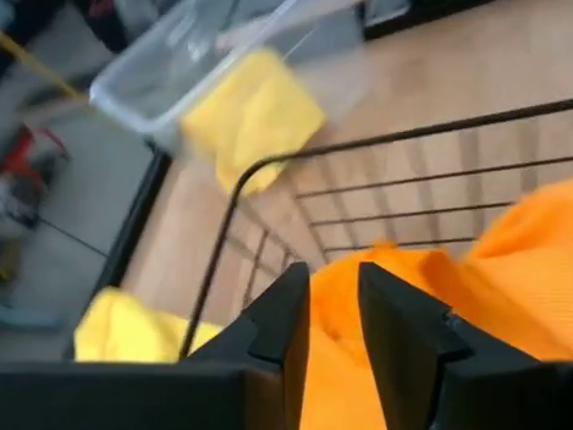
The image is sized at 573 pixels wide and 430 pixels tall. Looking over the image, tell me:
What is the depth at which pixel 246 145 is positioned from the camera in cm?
38.4

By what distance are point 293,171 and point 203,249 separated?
13.0cm

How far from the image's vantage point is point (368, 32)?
1.674ft

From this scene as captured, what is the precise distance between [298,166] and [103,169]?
256.3 centimetres

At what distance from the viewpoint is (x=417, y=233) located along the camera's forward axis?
0.324 m

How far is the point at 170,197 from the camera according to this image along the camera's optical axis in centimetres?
52.0

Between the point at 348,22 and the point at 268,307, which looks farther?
the point at 348,22

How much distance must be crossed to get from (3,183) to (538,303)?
321.2 centimetres

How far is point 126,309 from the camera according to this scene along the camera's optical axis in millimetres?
345

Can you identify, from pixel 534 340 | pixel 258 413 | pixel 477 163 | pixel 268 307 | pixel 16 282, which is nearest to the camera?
pixel 258 413

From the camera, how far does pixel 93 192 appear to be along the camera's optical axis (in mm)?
2532

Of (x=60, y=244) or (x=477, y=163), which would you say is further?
(x=60, y=244)

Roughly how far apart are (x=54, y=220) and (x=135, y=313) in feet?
8.427

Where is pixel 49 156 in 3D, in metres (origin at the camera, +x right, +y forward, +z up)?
(-1.806, 3.064, 0.442)

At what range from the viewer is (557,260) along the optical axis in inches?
7.16

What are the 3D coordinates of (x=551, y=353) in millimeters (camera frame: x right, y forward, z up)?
(118, 171, -62)

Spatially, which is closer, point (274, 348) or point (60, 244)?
point (274, 348)

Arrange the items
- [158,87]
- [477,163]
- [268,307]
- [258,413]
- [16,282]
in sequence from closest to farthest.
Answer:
1. [258,413]
2. [268,307]
3. [477,163]
4. [158,87]
5. [16,282]

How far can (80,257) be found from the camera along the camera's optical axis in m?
2.158

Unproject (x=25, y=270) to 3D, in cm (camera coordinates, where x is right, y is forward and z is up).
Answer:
(-152.1, 233.3, -32.4)

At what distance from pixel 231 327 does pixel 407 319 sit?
0.104 ft

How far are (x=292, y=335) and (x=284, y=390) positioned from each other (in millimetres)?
10

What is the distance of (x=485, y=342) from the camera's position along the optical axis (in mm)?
62
